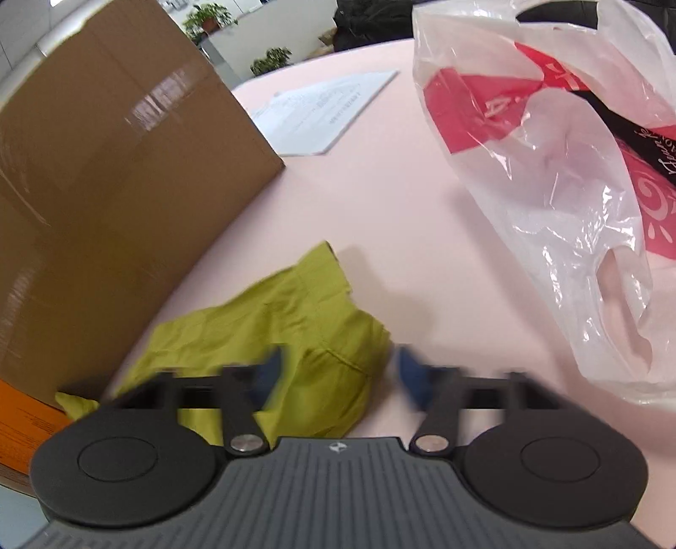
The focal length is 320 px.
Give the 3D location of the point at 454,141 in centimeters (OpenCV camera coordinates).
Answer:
(6.8, -8.4, 17.0)

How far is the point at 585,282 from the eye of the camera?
0.124 m

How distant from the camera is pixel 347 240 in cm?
23.9

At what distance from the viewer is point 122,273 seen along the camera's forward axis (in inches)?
10.50

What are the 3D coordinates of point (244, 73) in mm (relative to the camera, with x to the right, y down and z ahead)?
(-828, -1751, 2172)

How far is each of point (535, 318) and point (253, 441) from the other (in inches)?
5.87

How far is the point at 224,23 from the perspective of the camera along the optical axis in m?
1.799

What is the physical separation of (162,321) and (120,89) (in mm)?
243

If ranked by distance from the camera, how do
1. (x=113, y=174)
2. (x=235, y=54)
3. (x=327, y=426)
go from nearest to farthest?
(x=327, y=426), (x=113, y=174), (x=235, y=54)

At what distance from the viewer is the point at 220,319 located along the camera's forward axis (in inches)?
8.47

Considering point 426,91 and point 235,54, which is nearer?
point 426,91

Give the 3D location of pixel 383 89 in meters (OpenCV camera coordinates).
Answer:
(0.055, -0.248, 0.355)

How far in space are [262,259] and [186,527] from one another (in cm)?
25.2

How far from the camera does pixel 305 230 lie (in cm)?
26.9

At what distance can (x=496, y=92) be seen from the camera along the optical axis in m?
0.144

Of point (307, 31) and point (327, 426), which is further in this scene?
point (307, 31)

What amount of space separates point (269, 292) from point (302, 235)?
7.6 centimetres

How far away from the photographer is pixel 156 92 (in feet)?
0.699

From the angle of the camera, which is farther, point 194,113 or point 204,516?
point 194,113

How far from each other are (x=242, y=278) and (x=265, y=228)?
0.188ft

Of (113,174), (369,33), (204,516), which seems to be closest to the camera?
(204,516)

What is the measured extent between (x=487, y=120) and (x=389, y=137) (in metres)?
0.150

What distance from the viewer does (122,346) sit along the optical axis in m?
0.294
